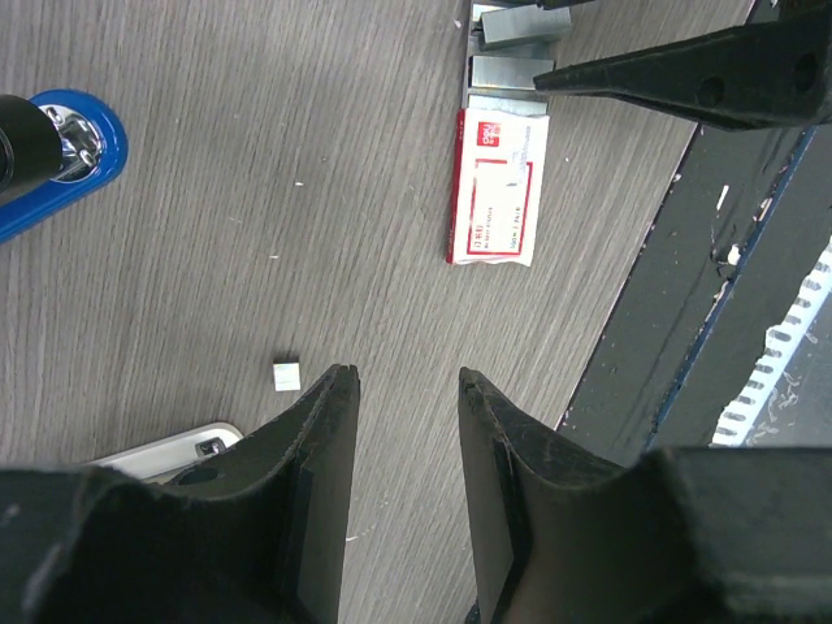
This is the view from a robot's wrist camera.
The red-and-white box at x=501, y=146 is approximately 0.039 meters in width.
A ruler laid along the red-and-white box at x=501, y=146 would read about 0.066 meters.
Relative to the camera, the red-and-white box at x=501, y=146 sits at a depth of 0.220 meters.
